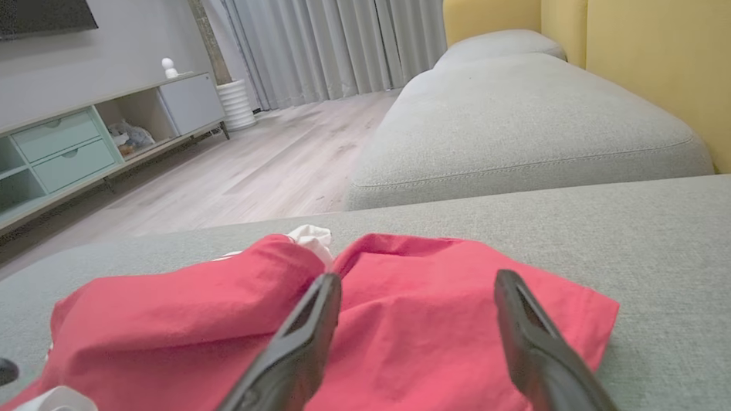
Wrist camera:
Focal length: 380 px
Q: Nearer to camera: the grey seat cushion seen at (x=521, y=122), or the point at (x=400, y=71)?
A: grey seat cushion seen at (x=521, y=122)
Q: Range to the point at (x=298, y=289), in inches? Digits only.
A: 7.5
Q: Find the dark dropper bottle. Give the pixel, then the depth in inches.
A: not in frame
